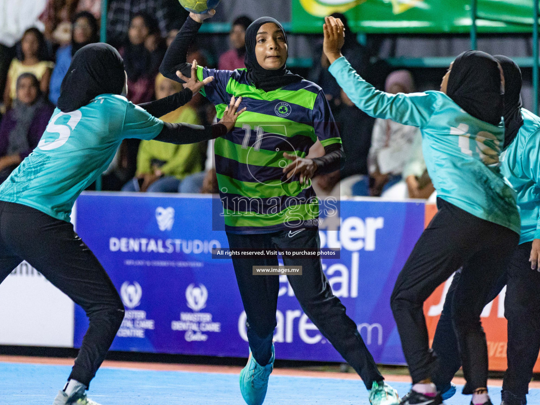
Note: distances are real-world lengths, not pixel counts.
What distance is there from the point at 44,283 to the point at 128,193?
3.60 ft

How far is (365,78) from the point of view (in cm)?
1696

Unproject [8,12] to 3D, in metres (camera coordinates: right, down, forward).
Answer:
(-3.24, -2.35, 20.52)

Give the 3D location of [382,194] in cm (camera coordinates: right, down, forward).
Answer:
(109, -8, 1617)

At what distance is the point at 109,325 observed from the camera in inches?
355

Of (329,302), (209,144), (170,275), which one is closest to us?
(329,302)

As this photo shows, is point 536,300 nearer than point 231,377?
Yes

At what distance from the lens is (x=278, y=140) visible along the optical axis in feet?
31.2

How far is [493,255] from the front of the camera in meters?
8.47

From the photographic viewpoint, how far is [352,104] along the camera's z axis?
55.5ft

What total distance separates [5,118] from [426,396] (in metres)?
10.9

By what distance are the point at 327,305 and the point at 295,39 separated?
38.1 ft

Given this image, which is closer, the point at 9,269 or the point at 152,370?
the point at 9,269

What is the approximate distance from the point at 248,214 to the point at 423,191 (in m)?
6.11

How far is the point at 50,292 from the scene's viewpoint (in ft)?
48.4

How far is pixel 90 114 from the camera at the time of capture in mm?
9026

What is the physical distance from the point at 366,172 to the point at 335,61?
817 cm

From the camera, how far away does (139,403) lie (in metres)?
10.5

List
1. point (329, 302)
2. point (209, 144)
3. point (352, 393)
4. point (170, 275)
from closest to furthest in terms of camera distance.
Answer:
point (329, 302), point (352, 393), point (170, 275), point (209, 144)

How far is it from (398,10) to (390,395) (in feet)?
32.1

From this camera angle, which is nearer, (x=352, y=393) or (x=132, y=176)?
(x=352, y=393)

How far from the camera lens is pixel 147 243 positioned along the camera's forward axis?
14.6 m

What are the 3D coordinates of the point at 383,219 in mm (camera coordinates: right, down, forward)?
(943, 141, 13825)
